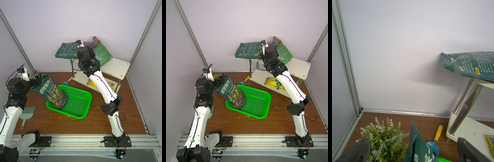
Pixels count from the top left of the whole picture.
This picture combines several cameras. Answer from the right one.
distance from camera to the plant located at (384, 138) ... 26 centimetres.
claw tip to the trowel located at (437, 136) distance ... 43 centimetres.
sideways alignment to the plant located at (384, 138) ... 8 centimetres left.
